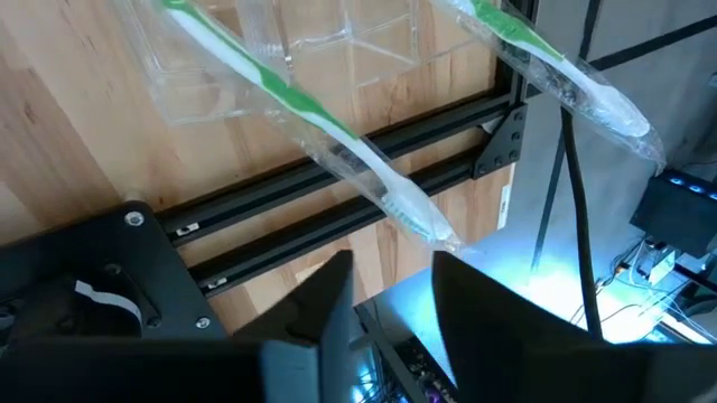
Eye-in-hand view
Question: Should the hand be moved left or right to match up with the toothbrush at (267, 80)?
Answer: left

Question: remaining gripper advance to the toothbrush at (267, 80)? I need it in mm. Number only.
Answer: 78

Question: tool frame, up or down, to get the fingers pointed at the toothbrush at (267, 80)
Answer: up

